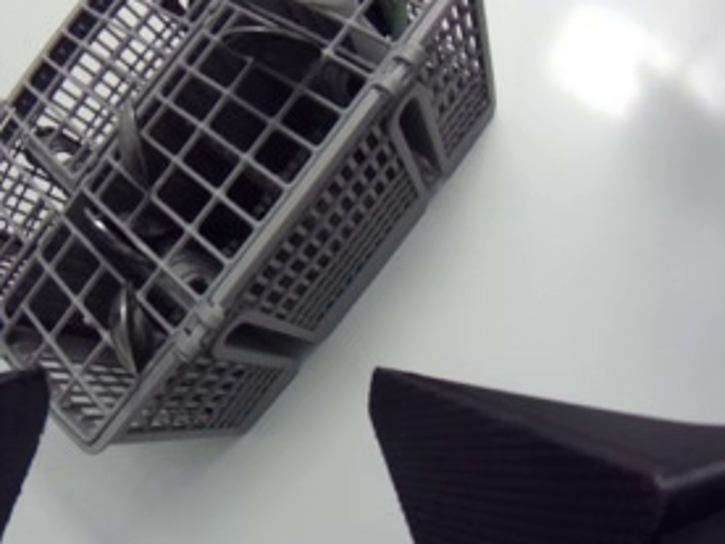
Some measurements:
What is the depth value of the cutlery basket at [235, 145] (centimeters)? It's about 19 cm away.
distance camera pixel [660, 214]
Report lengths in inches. Its depth is about 10 in.
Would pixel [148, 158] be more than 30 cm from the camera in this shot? No.
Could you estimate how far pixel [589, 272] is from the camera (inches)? That's 10 in.
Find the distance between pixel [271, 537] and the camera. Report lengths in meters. 0.27 m.
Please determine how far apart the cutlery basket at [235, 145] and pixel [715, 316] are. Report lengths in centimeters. Just about 23 cm.
